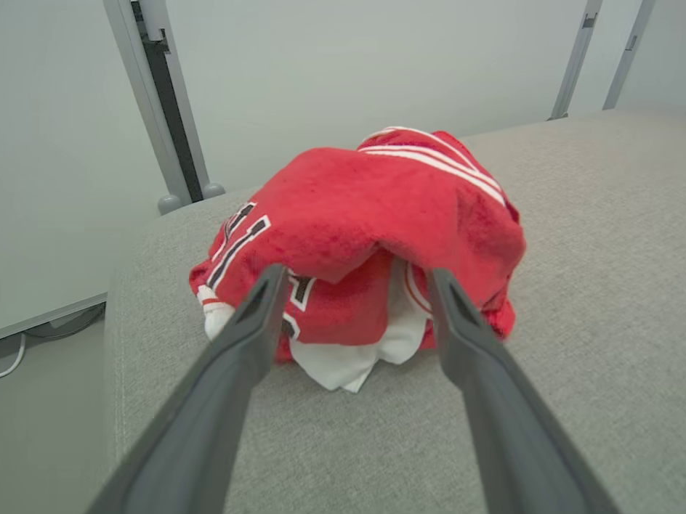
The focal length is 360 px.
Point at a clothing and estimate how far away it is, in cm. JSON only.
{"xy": [370, 210], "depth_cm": 14.7}
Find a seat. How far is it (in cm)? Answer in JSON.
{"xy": [624, 290], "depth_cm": 27.5}
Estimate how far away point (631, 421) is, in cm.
19.9
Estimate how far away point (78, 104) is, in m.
0.505
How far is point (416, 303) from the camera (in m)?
0.183
